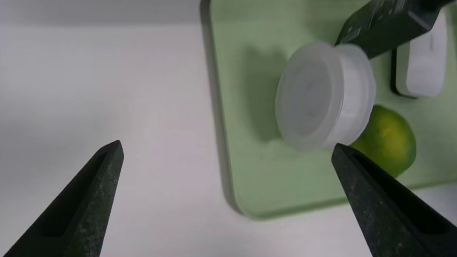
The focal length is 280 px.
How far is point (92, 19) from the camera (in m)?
0.284
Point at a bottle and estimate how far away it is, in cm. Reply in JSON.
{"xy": [389, 22], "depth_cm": 27.4}
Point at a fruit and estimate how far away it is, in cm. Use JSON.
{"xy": [385, 142], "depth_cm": 29.7}
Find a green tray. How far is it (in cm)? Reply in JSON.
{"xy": [284, 178], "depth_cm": 32.4}
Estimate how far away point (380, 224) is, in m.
0.091
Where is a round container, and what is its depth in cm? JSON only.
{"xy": [326, 89], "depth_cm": 24.8}
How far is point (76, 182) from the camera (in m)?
0.094
